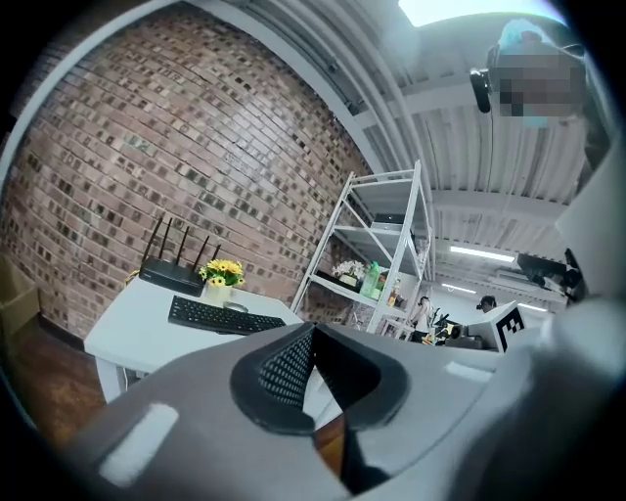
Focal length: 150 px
distance from camera to the spot at pixel (237, 298), in cm? Roughly is fine.
The z-distance from the camera to the spot at pixel (237, 298) is 67 cm.
distance from camera to the spot at pixel (201, 200), in cm? Roughly is fine.
The z-distance from the camera to the spot at pixel (201, 200) is 62 cm.
distance from camera to the spot at pixel (358, 307), in cm? Roughly is fine.
The z-distance from the camera to the spot at pixel (358, 307) is 170 cm.
